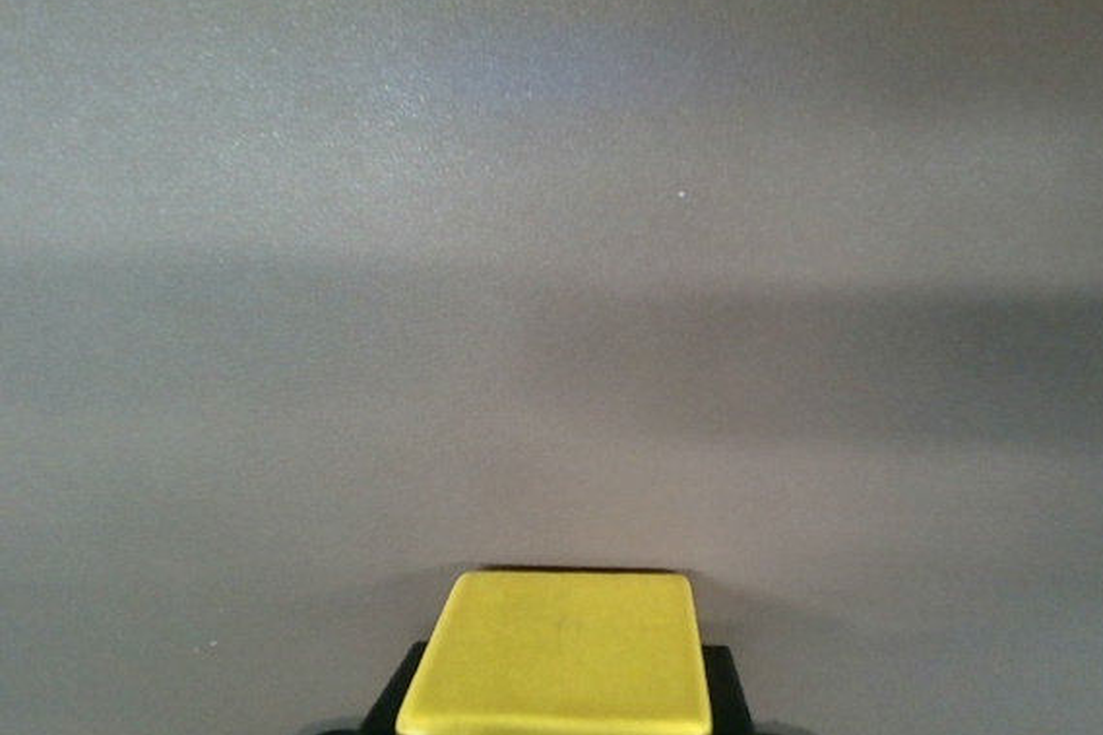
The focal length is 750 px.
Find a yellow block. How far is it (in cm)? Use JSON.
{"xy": [553, 722], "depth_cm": 11.5}
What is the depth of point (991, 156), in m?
0.14
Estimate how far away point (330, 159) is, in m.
0.14
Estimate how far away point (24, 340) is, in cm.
15.6
